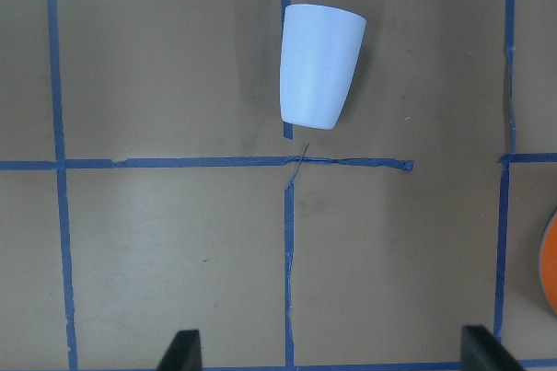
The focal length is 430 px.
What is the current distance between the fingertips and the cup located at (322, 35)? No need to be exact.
30 cm
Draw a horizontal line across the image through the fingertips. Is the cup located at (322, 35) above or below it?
above
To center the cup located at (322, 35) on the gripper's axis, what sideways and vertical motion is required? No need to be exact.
right by 1 cm and up by 17 cm
